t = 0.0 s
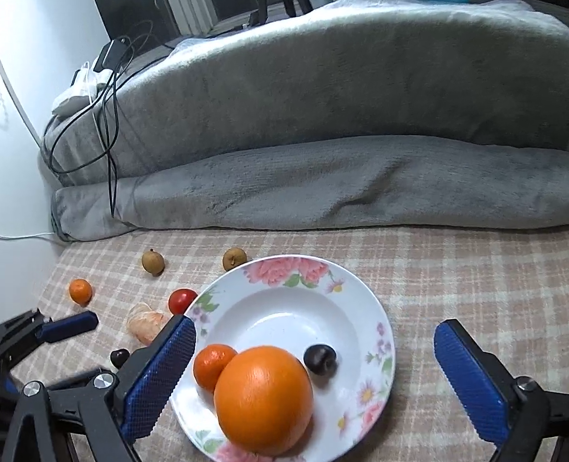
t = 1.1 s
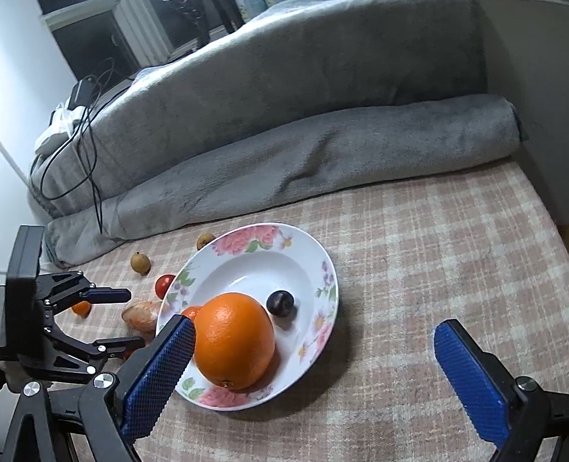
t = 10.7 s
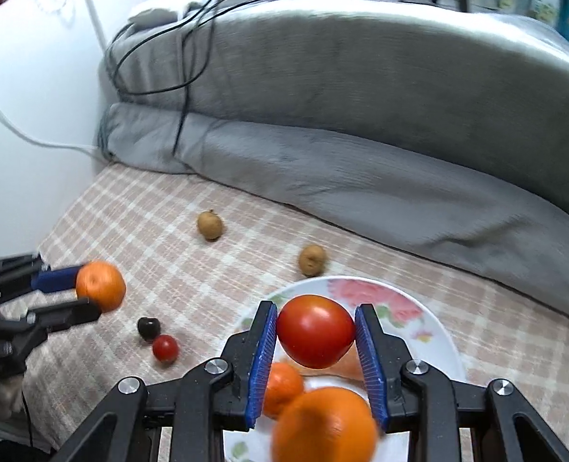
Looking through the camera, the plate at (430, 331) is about 184 mm away.
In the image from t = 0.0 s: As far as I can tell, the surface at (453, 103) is 219 mm from the camera.
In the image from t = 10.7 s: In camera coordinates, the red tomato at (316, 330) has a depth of 107 mm.
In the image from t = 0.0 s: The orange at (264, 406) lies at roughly 140 mm from the camera.
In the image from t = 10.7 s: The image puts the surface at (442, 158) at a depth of 232 mm.
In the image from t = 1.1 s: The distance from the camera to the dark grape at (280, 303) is 234 mm.
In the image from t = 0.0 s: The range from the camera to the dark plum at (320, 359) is 192 mm.
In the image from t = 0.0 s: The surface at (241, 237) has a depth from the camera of 338 mm.
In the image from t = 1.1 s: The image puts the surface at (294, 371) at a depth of 185 mm.
